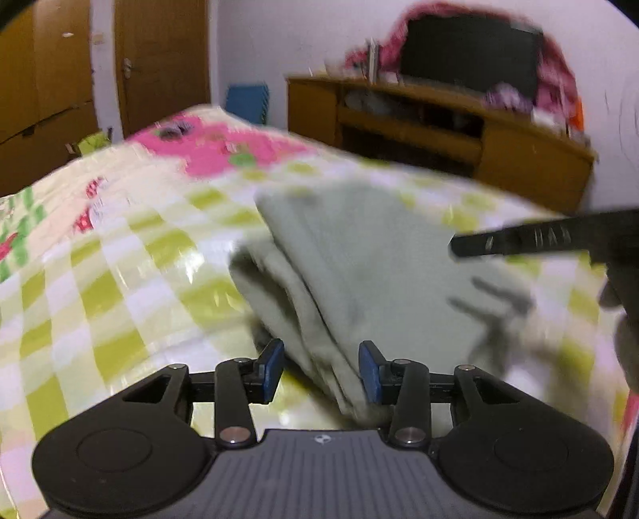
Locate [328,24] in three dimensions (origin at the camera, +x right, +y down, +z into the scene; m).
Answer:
(0.047, -1.568, 1.396)

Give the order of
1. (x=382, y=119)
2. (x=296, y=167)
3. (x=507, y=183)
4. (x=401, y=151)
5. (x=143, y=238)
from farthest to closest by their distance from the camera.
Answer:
(x=401, y=151), (x=382, y=119), (x=507, y=183), (x=296, y=167), (x=143, y=238)

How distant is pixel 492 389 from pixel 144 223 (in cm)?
46.4

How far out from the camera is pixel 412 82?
109.0 cm

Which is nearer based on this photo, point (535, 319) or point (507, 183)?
point (535, 319)

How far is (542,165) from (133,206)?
3.326ft

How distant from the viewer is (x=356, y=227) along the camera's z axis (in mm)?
255

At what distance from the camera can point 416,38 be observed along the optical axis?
39.18 inches

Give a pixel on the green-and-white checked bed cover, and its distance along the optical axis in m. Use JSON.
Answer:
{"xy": [120, 280], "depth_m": 0.299}

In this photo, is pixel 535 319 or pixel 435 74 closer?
pixel 535 319

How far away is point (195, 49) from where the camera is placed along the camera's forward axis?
1987 mm

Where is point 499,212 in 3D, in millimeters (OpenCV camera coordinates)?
(283, -97, 408)

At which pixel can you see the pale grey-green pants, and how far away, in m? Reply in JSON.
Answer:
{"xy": [360, 260], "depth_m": 0.226}

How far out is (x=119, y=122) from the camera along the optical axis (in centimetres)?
185.5

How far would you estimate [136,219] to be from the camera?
1.324ft

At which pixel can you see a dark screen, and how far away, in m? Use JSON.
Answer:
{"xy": [471, 56], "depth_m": 0.873}

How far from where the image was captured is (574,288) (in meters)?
0.283

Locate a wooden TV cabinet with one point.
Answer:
(459, 132)

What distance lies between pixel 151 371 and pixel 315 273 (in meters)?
0.169

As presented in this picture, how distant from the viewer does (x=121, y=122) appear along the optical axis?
1.870 metres

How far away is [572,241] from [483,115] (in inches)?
33.34
